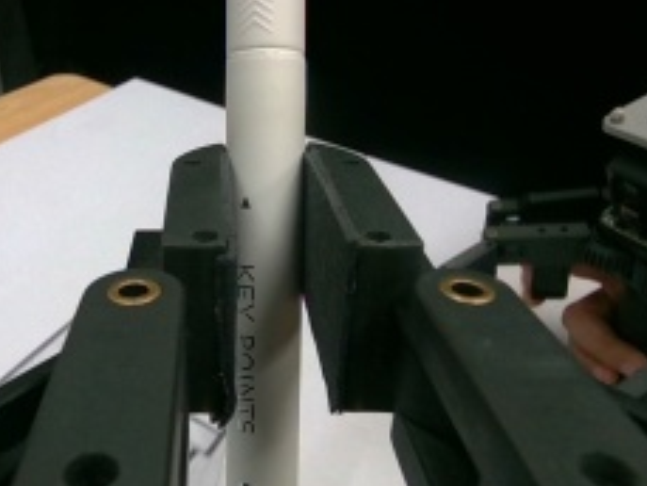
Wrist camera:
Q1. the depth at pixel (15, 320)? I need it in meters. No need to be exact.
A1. 0.32 m.

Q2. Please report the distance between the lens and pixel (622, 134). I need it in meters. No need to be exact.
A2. 0.30 m.

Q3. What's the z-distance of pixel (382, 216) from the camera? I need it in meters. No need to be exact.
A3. 0.09 m.

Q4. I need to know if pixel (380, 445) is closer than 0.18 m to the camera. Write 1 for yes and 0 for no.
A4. 0

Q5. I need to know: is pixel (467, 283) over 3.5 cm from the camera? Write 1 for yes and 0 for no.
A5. 1

